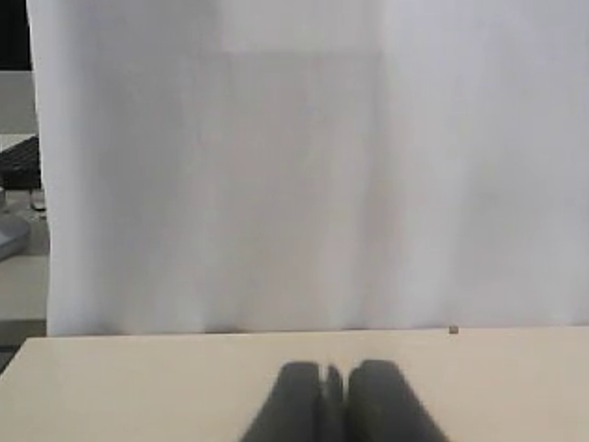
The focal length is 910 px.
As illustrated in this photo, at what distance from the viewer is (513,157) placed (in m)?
0.657

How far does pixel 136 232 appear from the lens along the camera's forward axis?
70.8cm

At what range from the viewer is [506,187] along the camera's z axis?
2.186ft

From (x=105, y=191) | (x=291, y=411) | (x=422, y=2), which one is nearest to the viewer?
(x=291, y=411)

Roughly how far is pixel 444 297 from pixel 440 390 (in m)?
0.098

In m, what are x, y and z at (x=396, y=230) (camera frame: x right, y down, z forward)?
(0.077, 0.007, 0.688)

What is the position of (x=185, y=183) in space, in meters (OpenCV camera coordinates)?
(-0.081, -0.028, 0.689)

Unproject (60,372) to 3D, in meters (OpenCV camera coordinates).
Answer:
(-0.172, 0.112, 0.692)

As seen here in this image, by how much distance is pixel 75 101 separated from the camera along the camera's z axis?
67.2cm

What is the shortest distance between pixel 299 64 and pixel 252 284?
0.588ft

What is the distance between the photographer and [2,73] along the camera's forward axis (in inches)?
46.00

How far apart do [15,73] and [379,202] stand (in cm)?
60.0

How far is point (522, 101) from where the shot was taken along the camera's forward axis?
0.640 meters

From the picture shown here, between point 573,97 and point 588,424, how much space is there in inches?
8.85

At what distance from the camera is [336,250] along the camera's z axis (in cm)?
69.9

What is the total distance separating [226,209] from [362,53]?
0.157 m

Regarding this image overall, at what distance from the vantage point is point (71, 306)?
738 mm

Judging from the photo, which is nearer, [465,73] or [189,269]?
[465,73]

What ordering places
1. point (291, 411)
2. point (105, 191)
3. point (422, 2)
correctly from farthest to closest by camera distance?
1. point (105, 191)
2. point (422, 2)
3. point (291, 411)

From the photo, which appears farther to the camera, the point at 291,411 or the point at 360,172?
the point at 360,172

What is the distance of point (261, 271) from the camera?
28.07 inches

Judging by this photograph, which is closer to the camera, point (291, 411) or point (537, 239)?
point (291, 411)

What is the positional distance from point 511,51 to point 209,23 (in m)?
0.210
